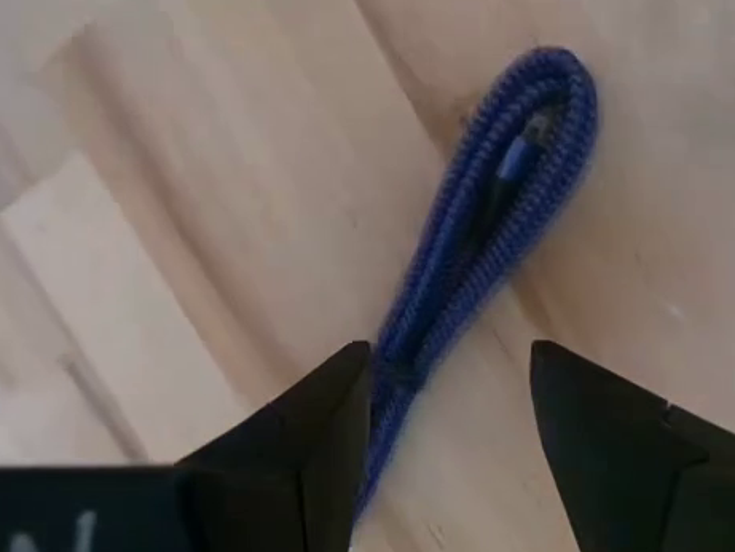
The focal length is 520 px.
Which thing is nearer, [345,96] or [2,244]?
[345,96]

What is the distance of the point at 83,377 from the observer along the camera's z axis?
18.2 centimetres

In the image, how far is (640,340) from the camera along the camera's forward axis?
0.131 m

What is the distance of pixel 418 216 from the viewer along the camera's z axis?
0.139m

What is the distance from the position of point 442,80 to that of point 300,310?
0.075 metres

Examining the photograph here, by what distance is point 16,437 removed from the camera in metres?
0.197

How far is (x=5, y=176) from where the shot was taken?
17.0cm

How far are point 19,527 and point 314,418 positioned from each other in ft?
0.126

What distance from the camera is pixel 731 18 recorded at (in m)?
0.109

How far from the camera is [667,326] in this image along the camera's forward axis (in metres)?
0.128

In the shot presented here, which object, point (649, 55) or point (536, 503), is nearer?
point (649, 55)

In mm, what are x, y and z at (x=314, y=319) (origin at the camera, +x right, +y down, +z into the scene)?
(-15, 13, 154)

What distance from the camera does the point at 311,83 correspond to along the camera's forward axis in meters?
0.138

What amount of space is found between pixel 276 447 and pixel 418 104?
9.6cm

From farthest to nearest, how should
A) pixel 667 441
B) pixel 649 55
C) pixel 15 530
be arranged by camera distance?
pixel 649 55 > pixel 667 441 > pixel 15 530

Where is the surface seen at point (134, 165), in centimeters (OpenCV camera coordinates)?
(-6.8, -3.3, 15.8)

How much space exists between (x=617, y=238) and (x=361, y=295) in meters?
0.070

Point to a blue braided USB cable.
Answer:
(499, 176)
